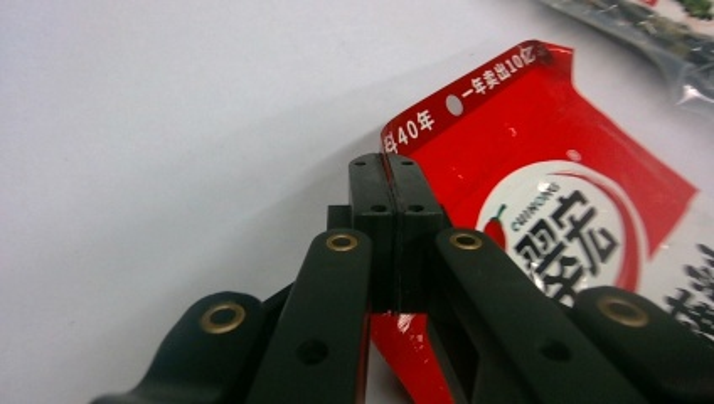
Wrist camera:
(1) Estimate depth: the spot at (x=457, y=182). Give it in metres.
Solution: 0.130
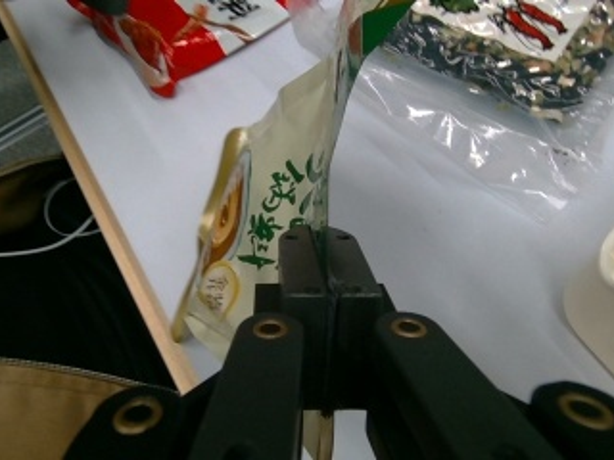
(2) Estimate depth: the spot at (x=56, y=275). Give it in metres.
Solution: 0.277
